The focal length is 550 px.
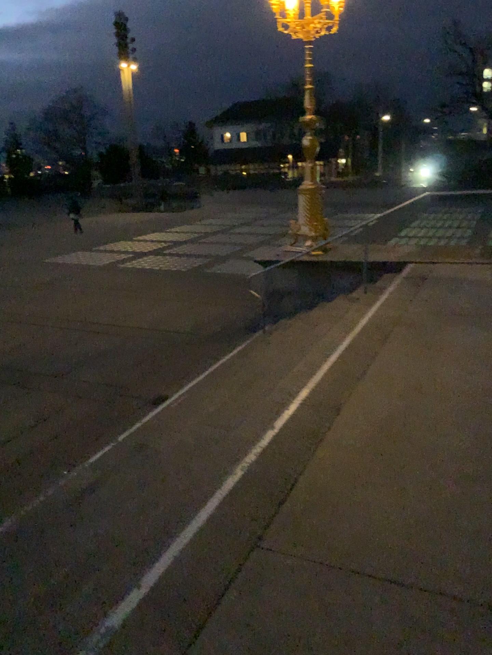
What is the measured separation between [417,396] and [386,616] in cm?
178

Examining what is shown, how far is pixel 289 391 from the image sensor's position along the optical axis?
3.84 metres

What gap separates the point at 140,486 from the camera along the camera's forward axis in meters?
3.27

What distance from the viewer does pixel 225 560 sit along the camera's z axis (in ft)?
7.06

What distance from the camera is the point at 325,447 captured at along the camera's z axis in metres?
2.93

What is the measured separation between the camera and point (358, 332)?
187 inches

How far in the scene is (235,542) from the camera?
7.39 ft

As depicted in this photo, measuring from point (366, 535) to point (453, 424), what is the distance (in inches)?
43.0

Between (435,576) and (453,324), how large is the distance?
3.00 metres

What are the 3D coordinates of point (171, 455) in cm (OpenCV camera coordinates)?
(-48, 89, 359)

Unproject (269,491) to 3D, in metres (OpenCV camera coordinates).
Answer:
(0.11, 0.81, 2.58)

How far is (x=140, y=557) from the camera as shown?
231 cm

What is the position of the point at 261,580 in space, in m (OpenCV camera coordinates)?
(0.06, 0.97, 2.04)

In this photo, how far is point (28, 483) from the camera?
4695mm

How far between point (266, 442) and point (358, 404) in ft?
2.40

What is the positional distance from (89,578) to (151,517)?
1.55 feet

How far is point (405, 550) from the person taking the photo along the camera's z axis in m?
2.14
